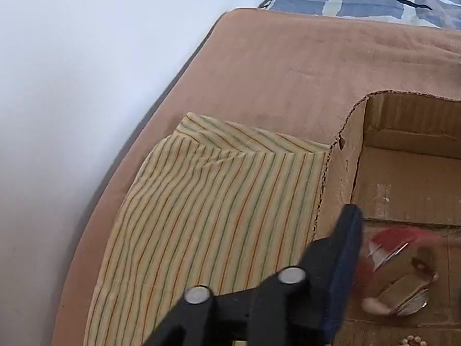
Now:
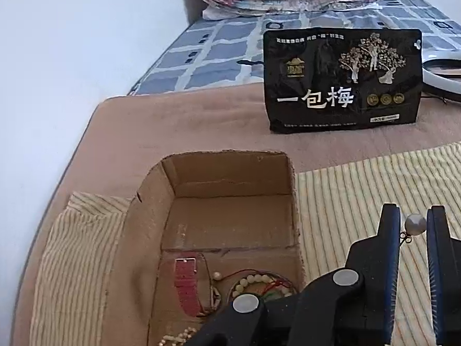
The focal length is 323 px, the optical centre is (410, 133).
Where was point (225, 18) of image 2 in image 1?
out of view
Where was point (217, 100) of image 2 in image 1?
[390, 36]
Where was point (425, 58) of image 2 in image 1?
out of view
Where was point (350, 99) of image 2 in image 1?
out of view
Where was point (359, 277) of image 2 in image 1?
on the gripper
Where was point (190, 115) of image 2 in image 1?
[358, 46]
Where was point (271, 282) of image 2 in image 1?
out of view
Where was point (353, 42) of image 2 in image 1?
out of view
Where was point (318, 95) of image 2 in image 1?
out of view
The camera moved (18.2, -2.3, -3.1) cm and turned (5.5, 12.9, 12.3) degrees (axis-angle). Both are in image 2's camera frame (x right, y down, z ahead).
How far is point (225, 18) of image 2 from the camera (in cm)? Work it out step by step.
Match in image 1: out of view, so can't triangulate
Depth by eye ~ 96.9 cm
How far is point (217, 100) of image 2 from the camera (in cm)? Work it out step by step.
Match in image 1: (390, 36)
Lens distortion: too large to triangulate
Depth by eye ~ 50.2 cm
